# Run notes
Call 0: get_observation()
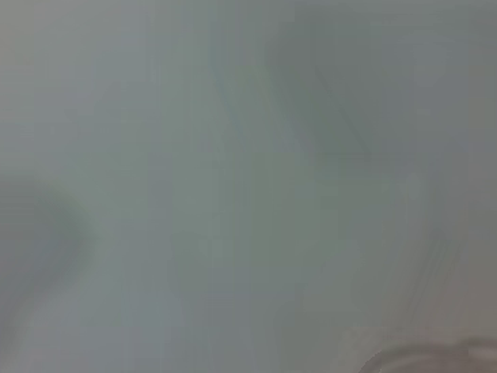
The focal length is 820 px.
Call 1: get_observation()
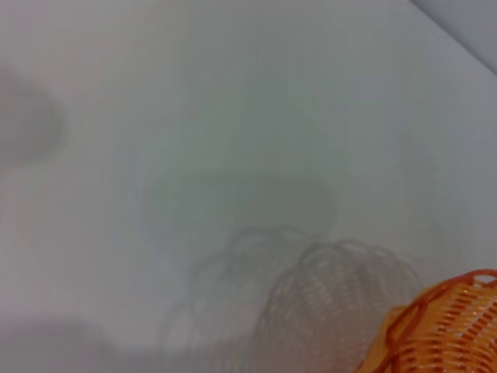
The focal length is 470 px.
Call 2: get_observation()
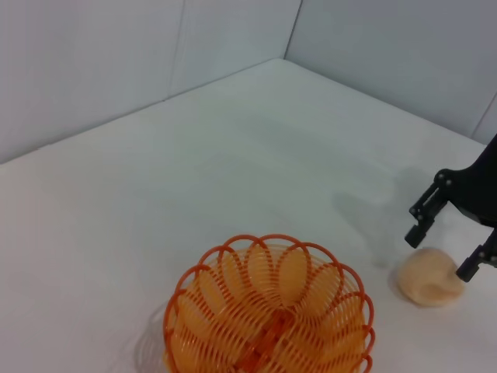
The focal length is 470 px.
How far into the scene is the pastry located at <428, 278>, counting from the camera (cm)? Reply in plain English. That's 44.5 centimeters.
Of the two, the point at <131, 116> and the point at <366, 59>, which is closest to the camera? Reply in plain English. The point at <131, 116>, I think.
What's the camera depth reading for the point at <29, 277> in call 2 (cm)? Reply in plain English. I'd say 36.0 centimeters.
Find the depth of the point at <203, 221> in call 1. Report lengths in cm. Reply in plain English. Around 20.7 centimeters.
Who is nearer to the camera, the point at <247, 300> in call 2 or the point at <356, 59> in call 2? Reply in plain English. That's the point at <247, 300> in call 2.
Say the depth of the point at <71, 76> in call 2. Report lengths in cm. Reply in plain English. Estimated at 48.2 centimeters.
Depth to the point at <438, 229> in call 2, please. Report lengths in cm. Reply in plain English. It's roughly 57.4 centimeters from the lens.
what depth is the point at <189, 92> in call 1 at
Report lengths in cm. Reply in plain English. Looks like 21.6 centimeters.
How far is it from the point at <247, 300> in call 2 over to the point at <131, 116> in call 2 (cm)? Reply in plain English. That's roughly 32.2 centimeters.
